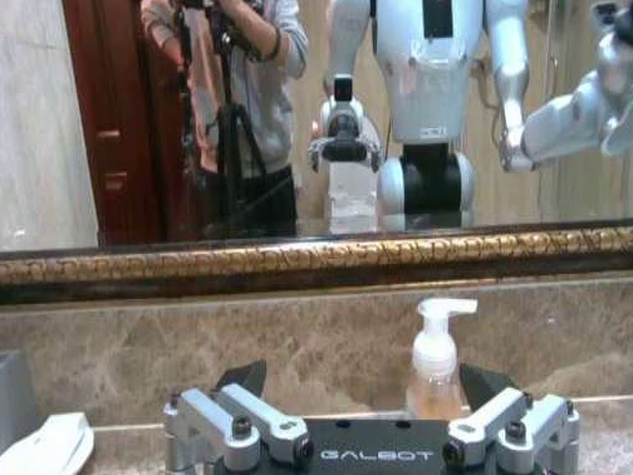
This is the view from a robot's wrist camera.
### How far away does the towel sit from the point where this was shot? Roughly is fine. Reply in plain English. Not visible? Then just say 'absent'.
absent

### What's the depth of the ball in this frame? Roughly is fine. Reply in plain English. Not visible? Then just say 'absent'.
absent

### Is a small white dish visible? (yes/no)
yes

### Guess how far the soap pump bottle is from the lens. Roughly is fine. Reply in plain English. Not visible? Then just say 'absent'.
The z-distance from the camera to the soap pump bottle is 0.30m.

